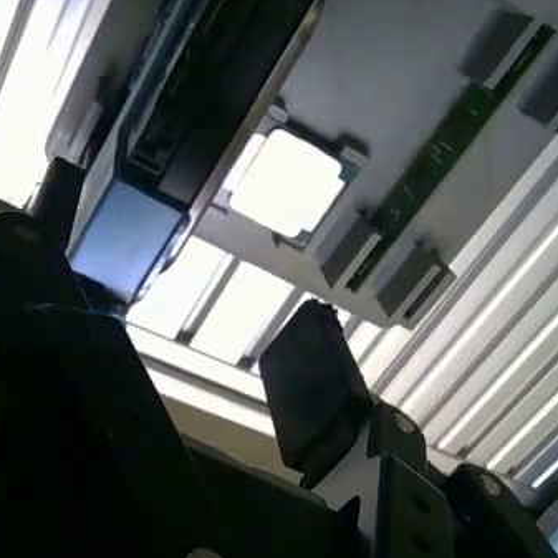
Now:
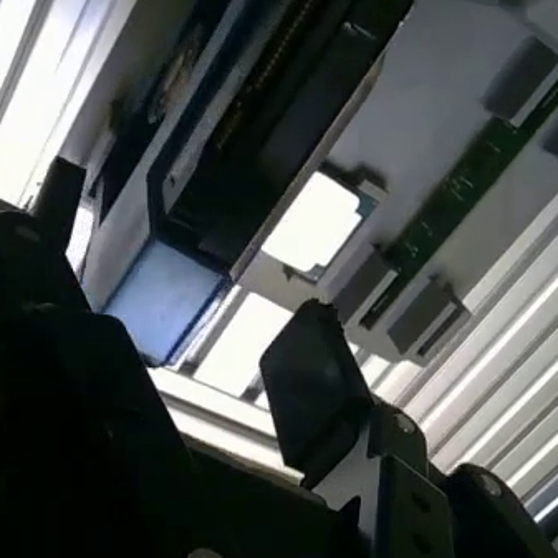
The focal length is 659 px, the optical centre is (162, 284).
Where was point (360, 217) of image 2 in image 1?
[343, 183]
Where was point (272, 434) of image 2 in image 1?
[264, 404]
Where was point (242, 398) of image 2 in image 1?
[236, 365]
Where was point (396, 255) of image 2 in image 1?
[381, 221]
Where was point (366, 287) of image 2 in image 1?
[351, 251]
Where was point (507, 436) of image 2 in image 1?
[502, 401]
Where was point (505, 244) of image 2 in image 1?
[489, 207]
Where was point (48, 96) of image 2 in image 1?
[41, 75]
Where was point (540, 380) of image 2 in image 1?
[532, 344]
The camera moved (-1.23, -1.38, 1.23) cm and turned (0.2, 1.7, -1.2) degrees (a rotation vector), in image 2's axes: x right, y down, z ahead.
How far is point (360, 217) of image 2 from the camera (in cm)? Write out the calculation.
In image 1: (343, 183)
Lens distortion: small
Corrected for the turn = (343, 183) rotated by (-0.2, -1.7, 1.2) degrees = (324, 190)
Parallax in x = 324 - 360 = -36 px
Pixels from centre = 324 - 162 = 162 px
Depth = (focal length × move right - pixels from centre × move ahead) / parallax = (659 × (-1.23) - 162 × 1.23) / (-36) = (-810.57 - 199.26) / (-36) = -1009.83 / (-36) = 28.1 cm
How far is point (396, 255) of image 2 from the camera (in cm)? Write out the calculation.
In image 1: (381, 221)
Lens distortion: small
Corrected for the turn = (381, 221) rotated by (-0.2, -1.7, 1.2) degrees = (361, 228)
Parallax in x = 361 - 396 = -35 px
Pixels from centre = 361 - 162 = 199 px
Depth = (focal length × move right - pixels from centre × move ahead) / parallax = (659 × (-1.23) - 199 × 1.23) / (-35) = (-810.57 - 244.77) / (-35) = -1055.34 / (-35) = 30.2 cm
